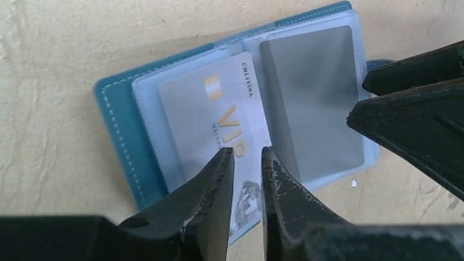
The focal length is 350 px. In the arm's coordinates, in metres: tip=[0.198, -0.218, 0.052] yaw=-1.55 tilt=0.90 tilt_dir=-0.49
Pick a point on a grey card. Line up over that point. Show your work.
Grey card: pixel (309, 67)
Going straight down, the gripper lands at: (221, 143)
Offset right in the picture ≈ 0.053 m
Offset up in the picture ≈ 0.037 m
Picture right, in the arm's axes = (cos(yaw), sin(yaw)) = (cos(-1.55), sin(-1.55)) = (0.021, -1.000)
Picture up, in the arm's axes = (-sin(yaw), cos(yaw)) = (1.000, 0.021)
Move = offset right × picture right + offset up × picture up = 0.053 × (0.021, -1.000) + 0.037 × (1.000, 0.021) = (0.038, -0.052) m
Target = tip + move = (0.198, -0.218) + (0.038, -0.052) = (0.236, -0.270) m
Distance to move = √(0.038² + (-0.052)²) = 0.064 m
Lined up before moving (within 0.02 m)? 0.064 ≥ 0.02, so no
